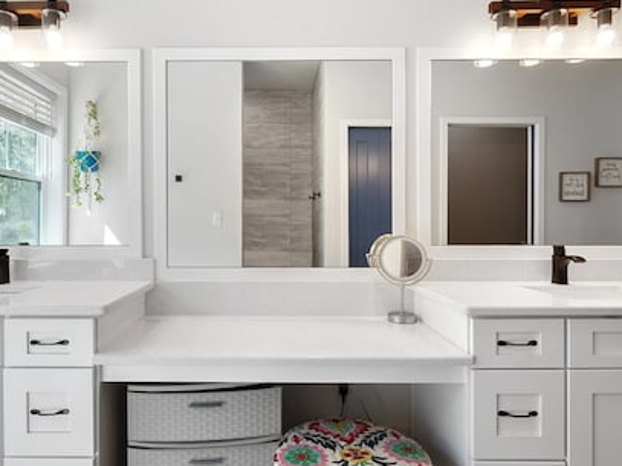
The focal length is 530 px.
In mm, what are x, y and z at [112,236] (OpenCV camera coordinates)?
(-790, 12, 2049)

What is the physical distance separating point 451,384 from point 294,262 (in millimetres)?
745

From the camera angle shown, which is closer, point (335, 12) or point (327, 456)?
point (327, 456)

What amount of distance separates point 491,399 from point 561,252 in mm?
812

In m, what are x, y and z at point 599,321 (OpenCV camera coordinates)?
(0.83, 0.26, 1.58)

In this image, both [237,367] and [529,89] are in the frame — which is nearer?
[237,367]

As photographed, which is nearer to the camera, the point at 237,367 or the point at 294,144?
the point at 237,367

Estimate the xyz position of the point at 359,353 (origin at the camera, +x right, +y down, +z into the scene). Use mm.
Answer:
(142, 357, 1567)

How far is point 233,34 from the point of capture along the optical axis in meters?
2.08

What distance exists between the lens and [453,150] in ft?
7.00

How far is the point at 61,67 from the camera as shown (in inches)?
80.0

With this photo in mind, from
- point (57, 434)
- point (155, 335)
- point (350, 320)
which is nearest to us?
point (57, 434)

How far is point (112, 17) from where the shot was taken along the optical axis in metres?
2.05

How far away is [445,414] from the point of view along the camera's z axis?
174 cm

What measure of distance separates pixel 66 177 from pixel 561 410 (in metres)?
1.89

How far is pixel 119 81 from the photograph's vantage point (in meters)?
2.05

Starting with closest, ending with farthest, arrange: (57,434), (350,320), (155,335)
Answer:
1. (57,434)
2. (155,335)
3. (350,320)

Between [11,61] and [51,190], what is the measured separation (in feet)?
1.73

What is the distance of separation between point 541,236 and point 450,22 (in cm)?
91

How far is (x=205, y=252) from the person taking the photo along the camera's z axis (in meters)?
2.06

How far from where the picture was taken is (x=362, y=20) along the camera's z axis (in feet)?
6.94

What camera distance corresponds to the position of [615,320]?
1.59 metres

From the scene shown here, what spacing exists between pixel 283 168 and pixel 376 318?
0.69 metres
